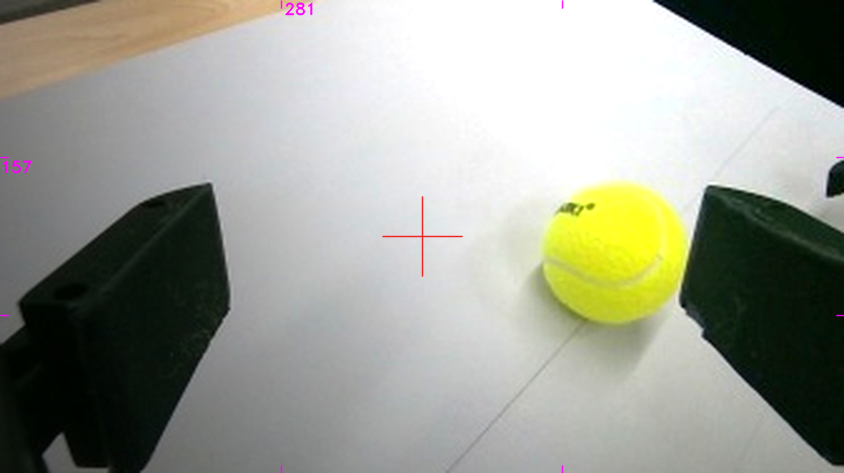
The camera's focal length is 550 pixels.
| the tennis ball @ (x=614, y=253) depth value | 23.5 centimeters |
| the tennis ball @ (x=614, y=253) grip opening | 6.4 centimeters |
